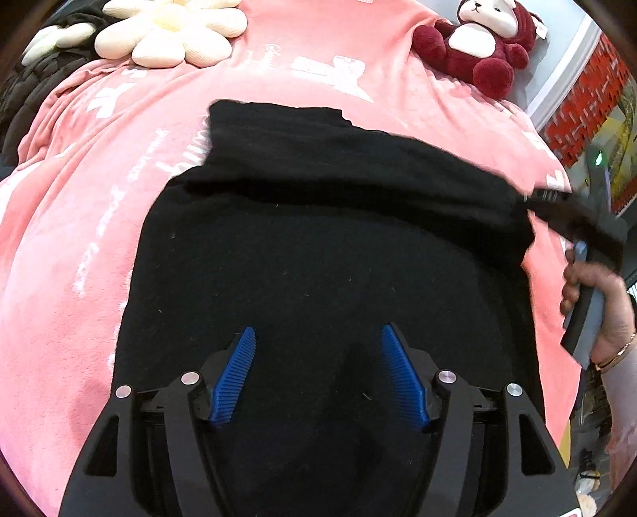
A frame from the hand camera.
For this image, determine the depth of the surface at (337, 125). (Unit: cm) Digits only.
26.4
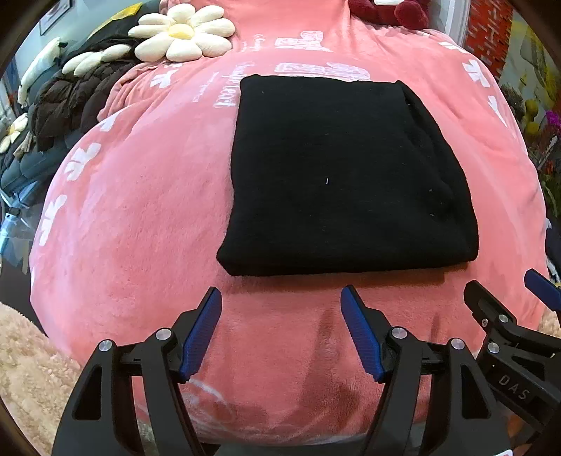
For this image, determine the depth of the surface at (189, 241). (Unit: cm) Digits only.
15.9
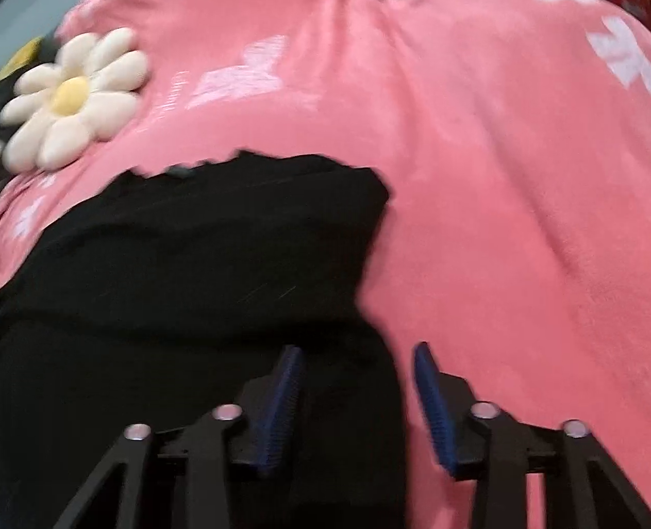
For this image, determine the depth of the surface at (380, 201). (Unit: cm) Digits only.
21.7
